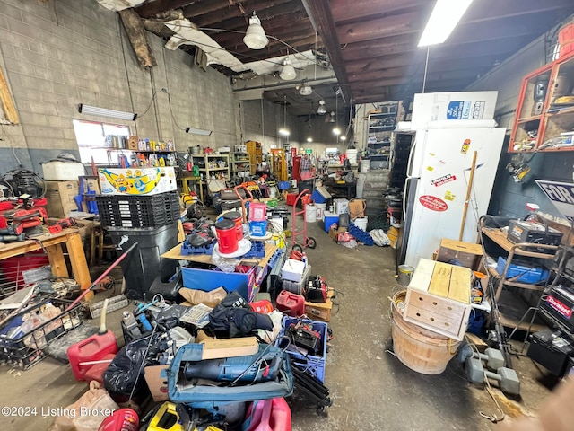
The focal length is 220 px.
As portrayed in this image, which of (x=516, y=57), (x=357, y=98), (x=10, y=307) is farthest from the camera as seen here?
(x=357, y=98)

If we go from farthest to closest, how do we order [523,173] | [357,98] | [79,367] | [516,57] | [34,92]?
[357,98] → [34,92] → [516,57] → [523,173] → [79,367]

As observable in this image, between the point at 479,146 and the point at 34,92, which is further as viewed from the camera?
the point at 34,92

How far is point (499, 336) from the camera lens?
1.89 meters

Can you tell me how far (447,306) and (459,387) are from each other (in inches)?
27.6

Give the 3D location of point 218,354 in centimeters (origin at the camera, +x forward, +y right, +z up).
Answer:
(124, -38, -78)

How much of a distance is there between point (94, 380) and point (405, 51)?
4733 mm

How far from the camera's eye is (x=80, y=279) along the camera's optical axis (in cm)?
279

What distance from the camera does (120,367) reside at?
1483mm

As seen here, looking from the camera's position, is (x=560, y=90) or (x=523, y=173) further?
(x=523, y=173)

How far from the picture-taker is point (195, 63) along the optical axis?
6914 millimetres

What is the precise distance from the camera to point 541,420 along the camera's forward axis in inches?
19.3

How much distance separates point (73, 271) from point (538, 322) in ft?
17.0

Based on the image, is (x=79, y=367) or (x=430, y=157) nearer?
(x=79, y=367)

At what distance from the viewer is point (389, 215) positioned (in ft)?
15.6

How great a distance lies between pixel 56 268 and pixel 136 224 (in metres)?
1.45

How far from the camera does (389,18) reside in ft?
7.70

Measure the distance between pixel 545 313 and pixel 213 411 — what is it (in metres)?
2.60

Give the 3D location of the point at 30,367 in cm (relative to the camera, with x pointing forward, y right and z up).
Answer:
(187, -217, -129)

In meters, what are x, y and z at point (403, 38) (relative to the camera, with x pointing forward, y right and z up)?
(2.71, 1.43, 2.18)

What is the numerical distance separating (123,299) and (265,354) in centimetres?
227

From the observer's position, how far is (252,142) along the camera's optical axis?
33.3ft

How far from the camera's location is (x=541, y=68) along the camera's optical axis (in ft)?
6.81
